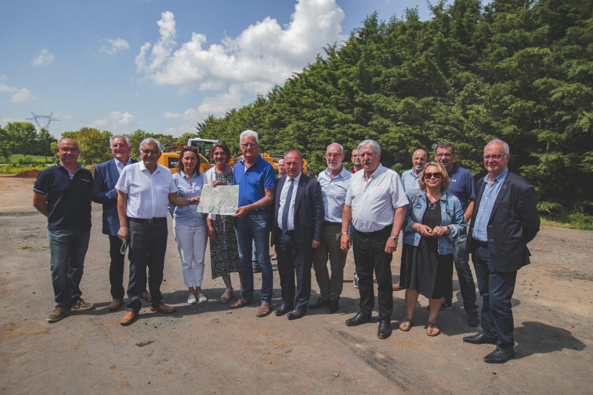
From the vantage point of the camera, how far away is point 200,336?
3.77 metres

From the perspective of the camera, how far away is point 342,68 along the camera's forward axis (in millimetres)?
23234

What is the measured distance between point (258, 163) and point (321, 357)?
2.60 metres

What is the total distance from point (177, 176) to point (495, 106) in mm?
11421

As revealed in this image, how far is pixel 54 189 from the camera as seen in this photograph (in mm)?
4227

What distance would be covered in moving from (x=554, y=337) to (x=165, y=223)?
5043 millimetres

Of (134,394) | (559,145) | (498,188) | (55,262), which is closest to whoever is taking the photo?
(134,394)

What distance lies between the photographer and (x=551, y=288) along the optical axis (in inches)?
206

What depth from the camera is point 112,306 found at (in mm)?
4480

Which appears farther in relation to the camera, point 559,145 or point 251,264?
point 559,145

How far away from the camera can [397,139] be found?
1581cm

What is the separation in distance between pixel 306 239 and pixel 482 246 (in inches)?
81.9

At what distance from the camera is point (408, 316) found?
4.03 meters

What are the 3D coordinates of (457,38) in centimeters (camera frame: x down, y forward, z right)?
(-778, 1577, 787)

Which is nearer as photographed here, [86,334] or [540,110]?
[86,334]

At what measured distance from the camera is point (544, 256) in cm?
711

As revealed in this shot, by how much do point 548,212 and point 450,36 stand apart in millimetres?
10008

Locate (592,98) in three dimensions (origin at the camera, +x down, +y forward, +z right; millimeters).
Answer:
(-2907, 9500, 8720)

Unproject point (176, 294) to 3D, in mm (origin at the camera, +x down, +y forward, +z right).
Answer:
(1557, 5191, -1939)

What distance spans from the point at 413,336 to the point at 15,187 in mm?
25116

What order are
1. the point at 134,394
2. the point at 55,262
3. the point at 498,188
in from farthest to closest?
the point at 55,262 > the point at 498,188 > the point at 134,394

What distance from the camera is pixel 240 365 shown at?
3199 millimetres

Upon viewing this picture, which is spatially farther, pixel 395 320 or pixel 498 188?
pixel 395 320
